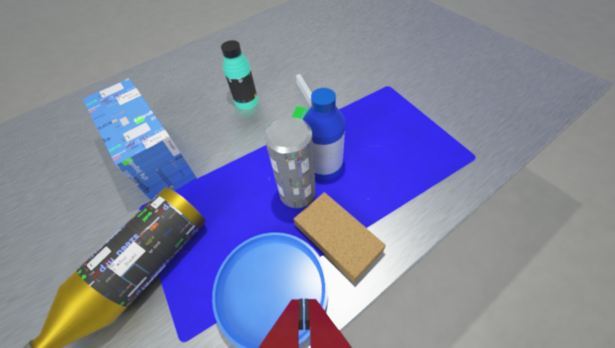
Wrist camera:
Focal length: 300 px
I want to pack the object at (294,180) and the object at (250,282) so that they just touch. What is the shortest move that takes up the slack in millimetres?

Roughly 46 mm.

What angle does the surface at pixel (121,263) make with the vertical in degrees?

Roughly 61°.

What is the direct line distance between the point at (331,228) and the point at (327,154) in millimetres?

Roughly 98 mm.

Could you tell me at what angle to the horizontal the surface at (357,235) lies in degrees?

Roughly 0°.

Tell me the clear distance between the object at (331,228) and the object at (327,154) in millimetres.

Roughly 33 mm.

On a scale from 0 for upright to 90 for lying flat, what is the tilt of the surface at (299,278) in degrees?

Roughly 90°.

